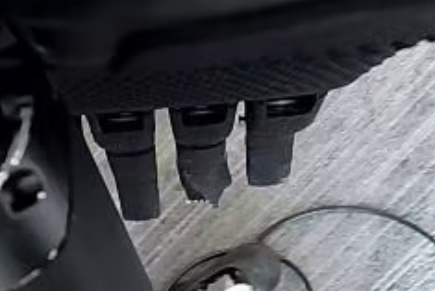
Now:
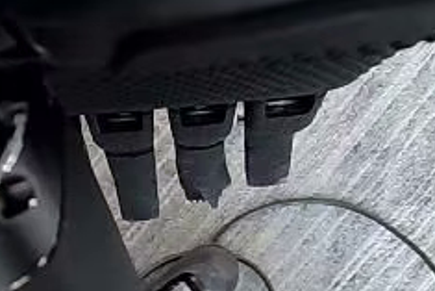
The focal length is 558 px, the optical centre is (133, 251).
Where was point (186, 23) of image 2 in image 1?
on the gripper
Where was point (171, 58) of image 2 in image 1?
on the gripper
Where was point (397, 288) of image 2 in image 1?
out of view
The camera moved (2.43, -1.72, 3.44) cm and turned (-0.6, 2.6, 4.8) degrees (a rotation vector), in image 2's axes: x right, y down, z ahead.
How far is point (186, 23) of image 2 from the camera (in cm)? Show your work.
In image 1: it moves with the camera, so can't triangulate
Depth ≈ 5.3 cm
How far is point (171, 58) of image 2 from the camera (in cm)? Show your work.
In image 1: it moves with the camera, so can't triangulate
Depth ≈ 6.1 cm
